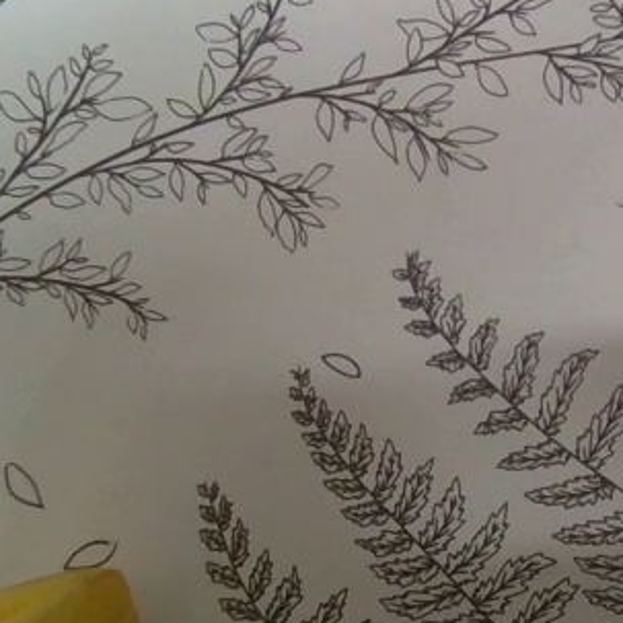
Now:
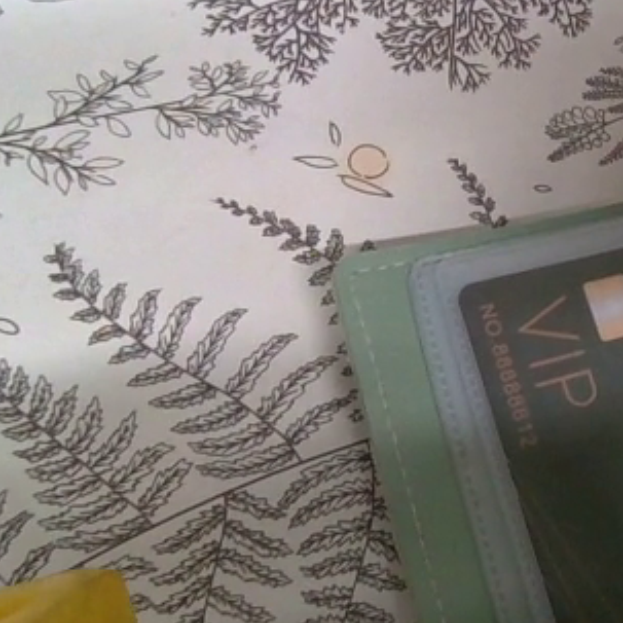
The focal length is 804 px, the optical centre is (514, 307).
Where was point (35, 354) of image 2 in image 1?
[382, 409]
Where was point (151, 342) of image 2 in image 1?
[529, 409]
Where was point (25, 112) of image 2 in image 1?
[369, 50]
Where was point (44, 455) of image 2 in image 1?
[392, 549]
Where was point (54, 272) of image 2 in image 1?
[405, 294]
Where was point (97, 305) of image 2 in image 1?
[460, 348]
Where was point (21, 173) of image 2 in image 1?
[363, 144]
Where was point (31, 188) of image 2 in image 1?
[377, 166]
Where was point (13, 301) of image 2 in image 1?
[354, 330]
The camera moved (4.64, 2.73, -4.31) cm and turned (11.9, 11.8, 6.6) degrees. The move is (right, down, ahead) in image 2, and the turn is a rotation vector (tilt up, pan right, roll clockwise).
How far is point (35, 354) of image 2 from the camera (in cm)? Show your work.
Match in image 1: (382, 409)
Lens distortion: small
With the camera's turn undone = (382, 409) rotated by (-11.9, -11.8, -6.6) degrees = (216, 624)
Disparity in y = 624 - 354 = 270 px
Pixels from centre = 624 - 307 = 317 px
Depth = (focal length × move down - pixels from centre × move ahead) / disparity = (804 × 2.73 - 317 × (-4.31)) / 270 = (2194.92 - (-1366.27)) / 270 = 3561.19 / 270 = 13.2 cm
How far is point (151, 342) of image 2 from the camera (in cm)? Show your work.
Match in image 1: (529, 409)
Lens distortion: small
With the camera's turn undone = (529, 409) rotated by (-11.9, -11.8, -6.6) degrees = (381, 597)
Disparity in y = 597 - 342 = 255 px
Pixels from centre = 597 - 307 = 290 px
Depth = (focal length × move down - pixels from centre × move ahead) / disparity = (804 × 2.73 - 290 × (-4.31)) / 255 = (2194.92 - (-1249.9)) / 255 = 3444.82 / 255 = 13.5 cm
